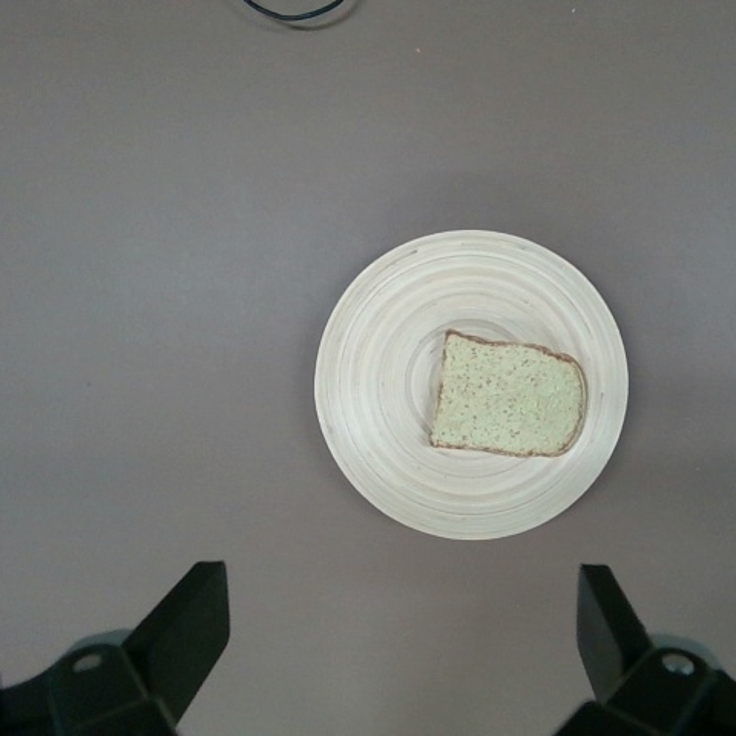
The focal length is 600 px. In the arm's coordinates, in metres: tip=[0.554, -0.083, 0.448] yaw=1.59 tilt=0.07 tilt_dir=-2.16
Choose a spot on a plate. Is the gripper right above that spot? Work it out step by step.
Plate: pixel (390, 399)
Going straight down, the gripper lands at: (455, 416)
Error right in the picture ≈ -0.067 m
Error up in the picture ≈ 0.017 m
Picture right, in the arm's axes = (cos(yaw), sin(yaw)) = (cos(1.59), sin(1.59)) = (-0.019, 1.000)
Picture up, in the arm's axes = (-sin(yaw), cos(yaw)) = (-1.000, -0.019)
Move = error right × picture right + error up × picture up = -0.067 × (-0.019, 1.000) + 0.017 × (-1.000, -0.019) = (-0.016, -0.067) m
Target = tip + move = (0.554, -0.083) + (-0.016, -0.067) = (0.538, -0.150) m
Distance to move = √((-0.016)² + (-0.067)²) = 0.069 m
Lined up (within 0.02 m)? 0.069 ≥ 0.02, so no
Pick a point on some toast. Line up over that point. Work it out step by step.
Toast: pixel (508, 396)
Going straight down, the gripper lands at: (455, 416)
Error right in the picture ≈ 0.051 m
Error up in the picture ≈ 0.019 m
Picture right, in the arm's axes = (cos(yaw), sin(yaw)) = (cos(1.59), sin(1.59)) = (-0.019, 1.000)
Picture up, in the arm's axes = (-sin(yaw), cos(yaw)) = (-1.000, -0.019)
Move = error right × picture right + error up × picture up = 0.051 × (-0.019, 1.000) + 0.019 × (-1.000, -0.019) = (-0.020, 0.051) m
Target = tip + move = (0.554, -0.083) + (-0.020, 0.051) = (0.534, -0.032) m
Distance to move = √((-0.020)² + 0.051²) = 0.055 m
Already lined up (within 0.02 m)? 0.055 ≥ 0.02, so no
